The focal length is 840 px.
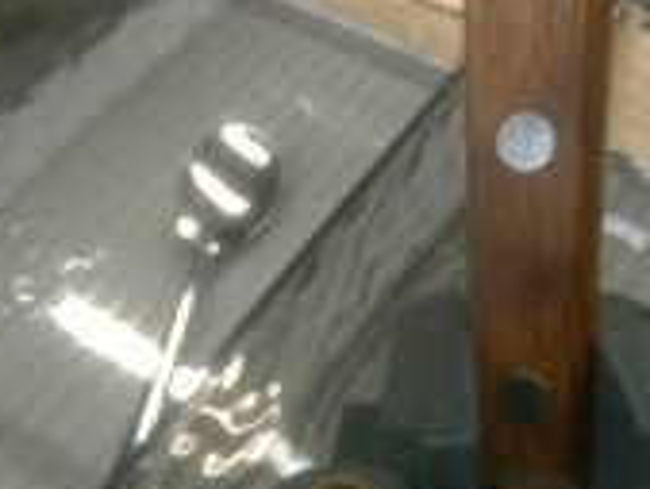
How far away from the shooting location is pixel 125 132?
354mm

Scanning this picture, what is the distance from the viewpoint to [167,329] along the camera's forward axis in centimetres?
29.9

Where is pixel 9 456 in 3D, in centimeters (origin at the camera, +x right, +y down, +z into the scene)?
(-9.8, 6.7, 27.7)

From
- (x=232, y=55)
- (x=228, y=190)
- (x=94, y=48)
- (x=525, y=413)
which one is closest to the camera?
(x=525, y=413)

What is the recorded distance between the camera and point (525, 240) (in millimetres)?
78

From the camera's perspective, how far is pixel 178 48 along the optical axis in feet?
1.243

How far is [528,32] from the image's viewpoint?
74 millimetres

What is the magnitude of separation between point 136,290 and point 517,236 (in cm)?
24.7

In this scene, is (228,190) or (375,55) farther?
(375,55)

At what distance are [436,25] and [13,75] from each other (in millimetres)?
159

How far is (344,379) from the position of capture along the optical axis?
21.0 centimetres

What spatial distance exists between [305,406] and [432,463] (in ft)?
0.432

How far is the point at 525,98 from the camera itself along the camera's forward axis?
0.075 m

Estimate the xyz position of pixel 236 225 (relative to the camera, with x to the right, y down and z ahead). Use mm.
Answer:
(-30, -6, 304)

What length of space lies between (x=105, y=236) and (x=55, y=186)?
1.30 inches

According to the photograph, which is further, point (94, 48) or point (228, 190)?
point (94, 48)

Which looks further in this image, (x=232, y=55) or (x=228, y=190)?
(x=232, y=55)

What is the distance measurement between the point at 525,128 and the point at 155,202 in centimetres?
26.8

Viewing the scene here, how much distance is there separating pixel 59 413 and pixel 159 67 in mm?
158

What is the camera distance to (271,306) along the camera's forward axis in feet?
0.700

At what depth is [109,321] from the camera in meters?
0.302

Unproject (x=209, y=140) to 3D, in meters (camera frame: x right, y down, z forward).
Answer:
(-0.040, -0.037, 0.315)

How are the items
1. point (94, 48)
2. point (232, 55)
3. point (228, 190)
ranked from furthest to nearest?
point (232, 55), point (94, 48), point (228, 190)
